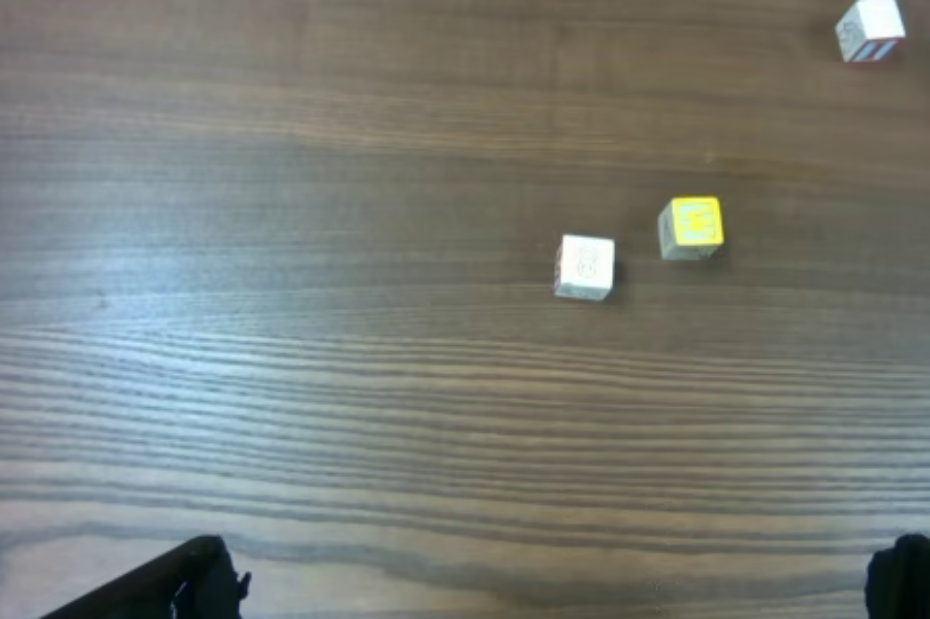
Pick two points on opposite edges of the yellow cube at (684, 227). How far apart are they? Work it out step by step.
True size ≈ 3.8 cm
Edge pixels: (658, 227), (722, 227)
Size in the image = 722 - 658 = 64 px
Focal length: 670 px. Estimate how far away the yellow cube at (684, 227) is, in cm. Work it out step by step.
Depth = focal length · true size / size in the image = 670 · 3.8 / 64 = 39.8 cm
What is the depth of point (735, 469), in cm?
40.2
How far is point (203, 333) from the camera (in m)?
0.379
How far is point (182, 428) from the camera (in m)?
0.367
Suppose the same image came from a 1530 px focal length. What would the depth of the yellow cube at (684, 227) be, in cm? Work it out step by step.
Depth = focal length · true size / size in the image = 1530 · 3.8 / 64 = 90.8 cm
